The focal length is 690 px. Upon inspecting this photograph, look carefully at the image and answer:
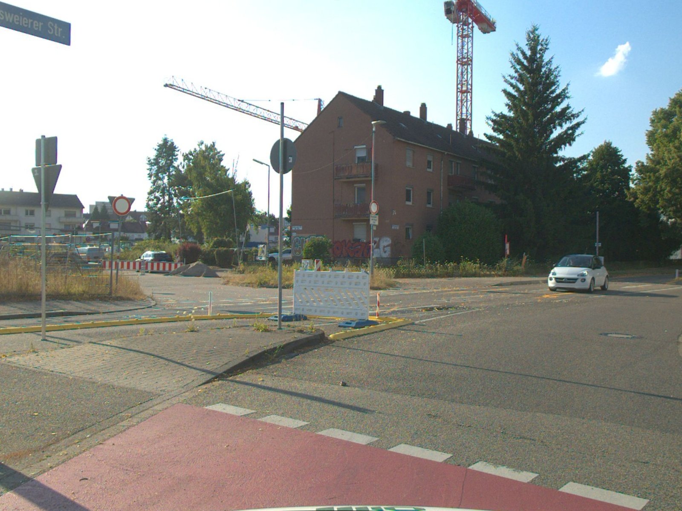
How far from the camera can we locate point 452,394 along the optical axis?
745 centimetres

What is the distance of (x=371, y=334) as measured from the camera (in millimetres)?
12472

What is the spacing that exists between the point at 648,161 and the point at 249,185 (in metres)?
37.8

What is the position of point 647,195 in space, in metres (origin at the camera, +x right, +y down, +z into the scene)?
(26.50, -4.93, 59.74)

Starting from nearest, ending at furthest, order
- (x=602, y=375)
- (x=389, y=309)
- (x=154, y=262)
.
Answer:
(x=602, y=375) < (x=389, y=309) < (x=154, y=262)

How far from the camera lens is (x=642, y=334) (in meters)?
13.3

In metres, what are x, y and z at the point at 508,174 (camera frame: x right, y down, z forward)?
(13.60, -6.26, 55.92)

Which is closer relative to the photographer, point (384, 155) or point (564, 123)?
point (384, 155)

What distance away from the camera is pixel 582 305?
21.0 m

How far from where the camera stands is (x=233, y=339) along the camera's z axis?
1022cm

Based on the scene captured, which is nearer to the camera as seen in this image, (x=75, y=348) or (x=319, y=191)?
(x=75, y=348)

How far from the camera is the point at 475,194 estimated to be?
2486 inches

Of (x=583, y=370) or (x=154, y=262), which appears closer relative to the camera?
(x=583, y=370)

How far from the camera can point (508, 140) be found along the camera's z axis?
55.0 m

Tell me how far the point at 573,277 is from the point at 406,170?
2606 cm

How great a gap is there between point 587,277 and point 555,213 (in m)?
27.2

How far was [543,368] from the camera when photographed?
908 centimetres

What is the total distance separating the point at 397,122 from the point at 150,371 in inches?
1969

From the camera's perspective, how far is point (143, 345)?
31.4ft

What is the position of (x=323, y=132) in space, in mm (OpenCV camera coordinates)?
(-1360, -9227, 53978)

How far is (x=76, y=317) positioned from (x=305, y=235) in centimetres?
3945

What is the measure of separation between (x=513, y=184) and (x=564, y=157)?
5.63 metres

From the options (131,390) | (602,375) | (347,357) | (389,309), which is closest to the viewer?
(131,390)
